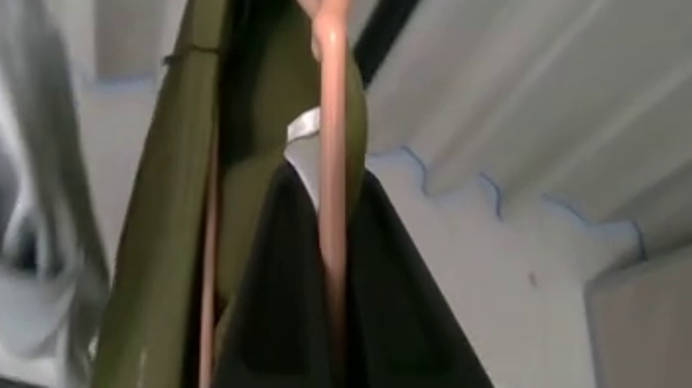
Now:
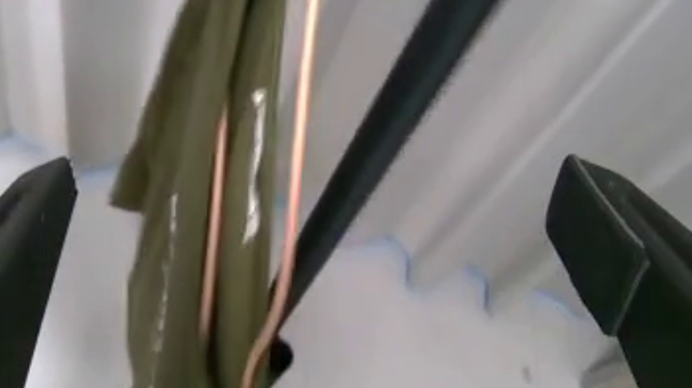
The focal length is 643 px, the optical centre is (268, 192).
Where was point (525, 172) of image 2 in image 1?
[540, 81]
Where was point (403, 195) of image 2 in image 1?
[420, 107]
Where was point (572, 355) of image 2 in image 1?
[577, 264]
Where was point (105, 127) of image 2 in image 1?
[133, 35]
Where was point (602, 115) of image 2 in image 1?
[618, 23]
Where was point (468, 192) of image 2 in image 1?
[483, 102]
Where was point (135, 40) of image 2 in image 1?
out of view
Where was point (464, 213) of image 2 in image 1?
[478, 124]
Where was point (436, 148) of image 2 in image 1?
[454, 58]
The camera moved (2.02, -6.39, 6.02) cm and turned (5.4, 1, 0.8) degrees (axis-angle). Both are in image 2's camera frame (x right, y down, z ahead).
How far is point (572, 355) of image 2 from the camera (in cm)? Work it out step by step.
Same point in image 1: (577, 264)
Lens distortion: small
Corrected for the turn = (577, 264) rotated by (-5.4, -1, -0.8) degrees = (569, 321)
Parallax in y = 321 - 355 = -34 px
Pixels from centre = 321 - 192 = 129 px
Depth = (focal length * move down - pixels from centre * move ahead) / parallax = (643 * (-6.39) - 129 * 6.02) / (-34) = (-4108.77 - 776.58) / (-34) = -4885.35 / (-34) = 143.7 cm
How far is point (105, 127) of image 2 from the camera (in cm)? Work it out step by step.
Same point in image 1: (133, 35)
Lens distortion: small
Corrected for the turn = (133, 35) rotated by (-5.4, -1, -0.8) degrees = (122, 99)
Parallax in y = 99 - 127 = -28 px
Pixels from centre = 99 - 192 = -93 px
Depth = (focal length * move down - pixels from centre * move ahead) / parallax = (643 * (-6.39) - (-93) * 6.02) / (-28) = (-4108.77 - (-559.86)) / (-28) = -3548.91 / (-28) = 126.7 cm
